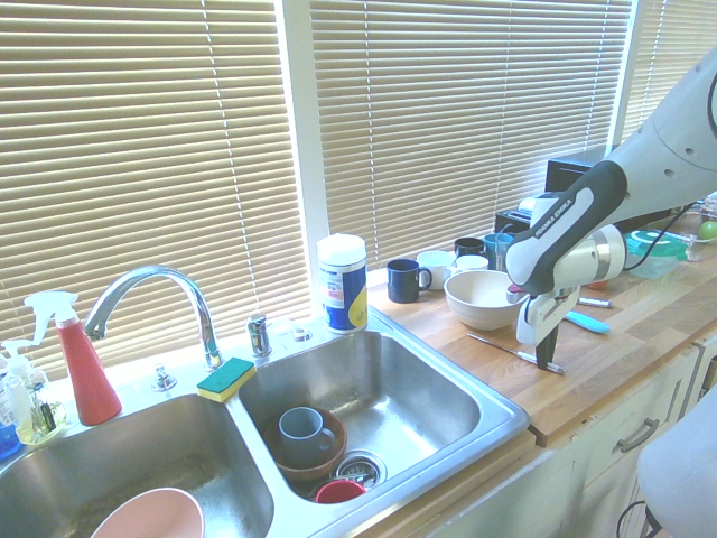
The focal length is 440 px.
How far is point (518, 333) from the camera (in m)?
0.774
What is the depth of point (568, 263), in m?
0.636
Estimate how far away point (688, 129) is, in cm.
43.1
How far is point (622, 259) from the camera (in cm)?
65.0
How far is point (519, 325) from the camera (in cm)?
76.8
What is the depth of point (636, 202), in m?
0.497
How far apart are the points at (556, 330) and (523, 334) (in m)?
0.124
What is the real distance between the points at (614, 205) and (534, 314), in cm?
28.3
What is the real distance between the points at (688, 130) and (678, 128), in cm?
1.0
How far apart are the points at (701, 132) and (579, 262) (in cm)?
24.9
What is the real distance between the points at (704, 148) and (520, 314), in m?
0.392
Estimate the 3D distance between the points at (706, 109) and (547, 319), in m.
0.442
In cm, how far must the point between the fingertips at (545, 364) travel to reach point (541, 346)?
5.6
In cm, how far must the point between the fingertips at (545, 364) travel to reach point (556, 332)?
7.3
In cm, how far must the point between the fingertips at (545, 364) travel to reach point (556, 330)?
7.8
